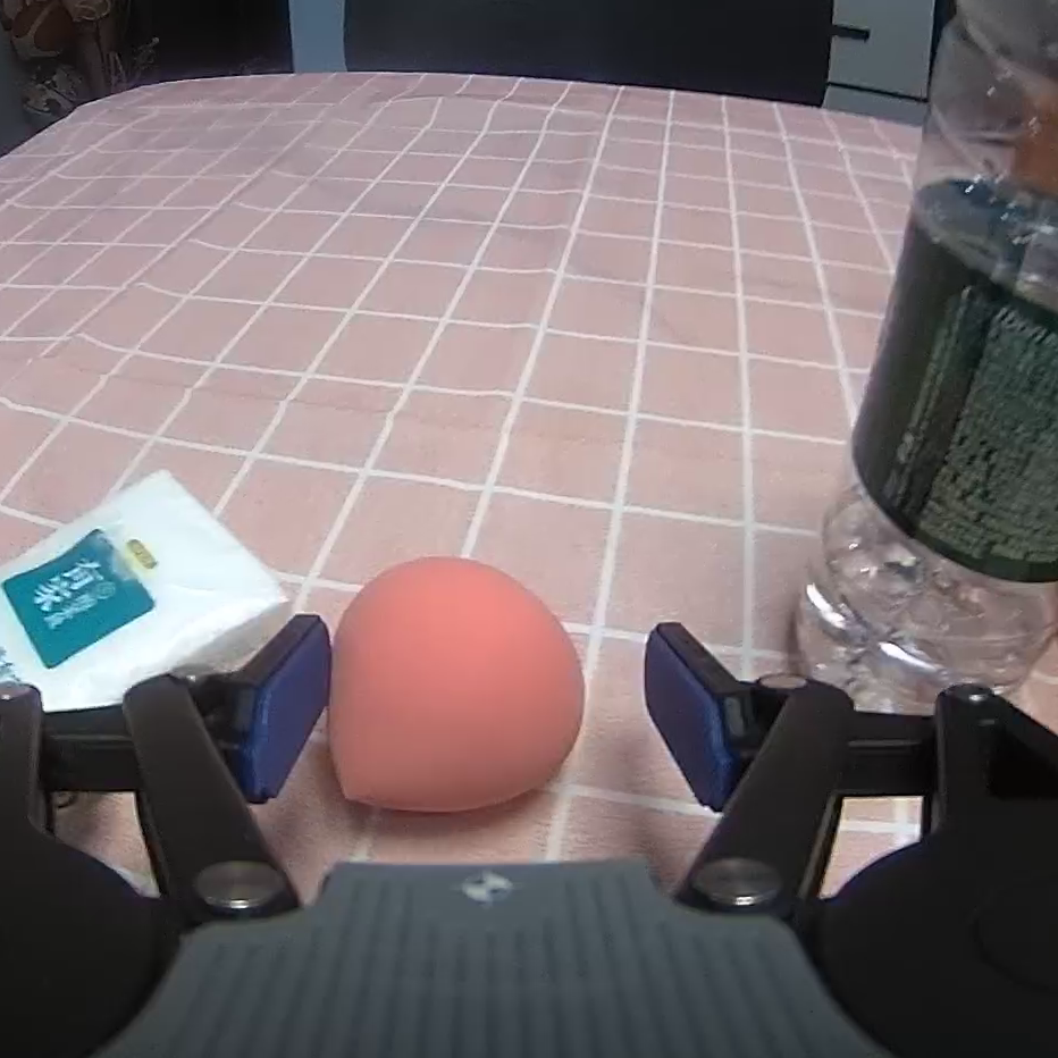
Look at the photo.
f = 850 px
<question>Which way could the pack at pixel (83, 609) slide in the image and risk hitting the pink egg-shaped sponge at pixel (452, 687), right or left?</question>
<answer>right</answer>
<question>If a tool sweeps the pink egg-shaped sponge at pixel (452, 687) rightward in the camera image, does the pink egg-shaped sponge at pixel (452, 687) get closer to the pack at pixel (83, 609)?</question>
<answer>no</answer>
